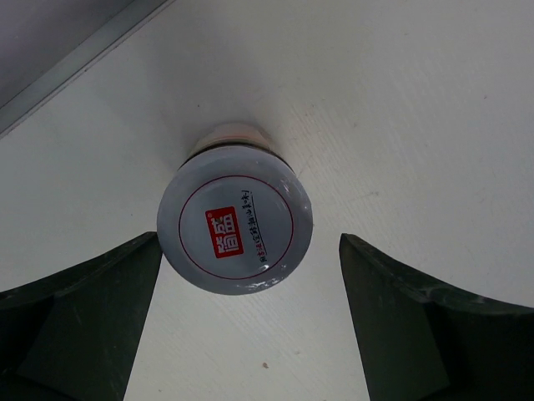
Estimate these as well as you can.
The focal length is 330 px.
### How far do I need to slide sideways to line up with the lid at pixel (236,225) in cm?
0.4 cm left

